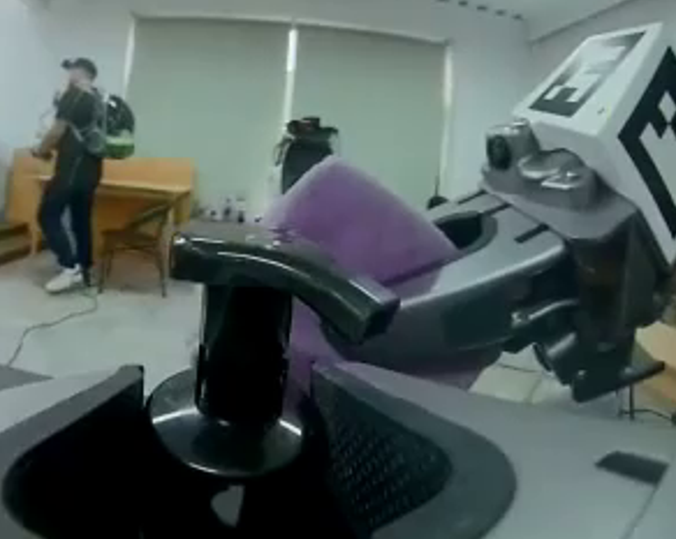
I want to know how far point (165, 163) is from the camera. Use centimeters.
304.6
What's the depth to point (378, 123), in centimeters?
370.9
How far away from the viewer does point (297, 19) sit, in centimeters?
306.9
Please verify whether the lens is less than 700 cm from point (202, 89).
yes
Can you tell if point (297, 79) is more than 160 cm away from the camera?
yes
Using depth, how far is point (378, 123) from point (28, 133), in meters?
3.837
